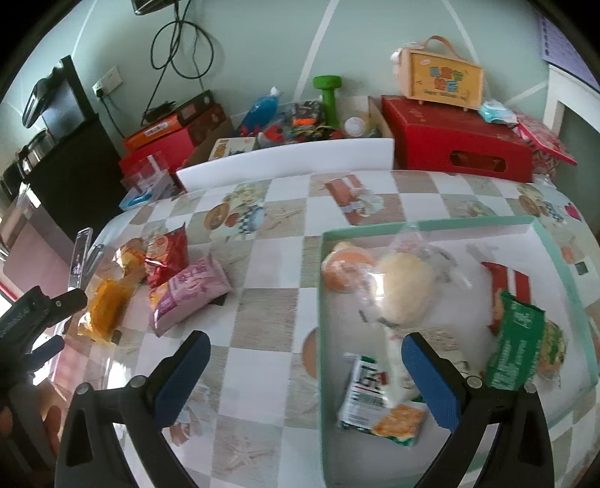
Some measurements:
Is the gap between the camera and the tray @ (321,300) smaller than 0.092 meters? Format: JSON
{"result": false}

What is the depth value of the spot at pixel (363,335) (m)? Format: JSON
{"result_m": 0.185}

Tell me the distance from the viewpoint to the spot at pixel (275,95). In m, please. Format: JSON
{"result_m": 0.445}

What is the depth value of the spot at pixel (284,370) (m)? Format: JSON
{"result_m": 0.182}

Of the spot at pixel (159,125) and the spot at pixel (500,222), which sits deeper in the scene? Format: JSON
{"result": "spot at pixel (159,125)"}

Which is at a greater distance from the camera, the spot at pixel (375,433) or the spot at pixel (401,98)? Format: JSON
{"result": "spot at pixel (401,98)"}

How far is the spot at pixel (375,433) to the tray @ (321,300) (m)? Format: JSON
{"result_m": 0.113}

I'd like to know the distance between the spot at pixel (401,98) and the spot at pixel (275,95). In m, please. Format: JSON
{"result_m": 0.314}

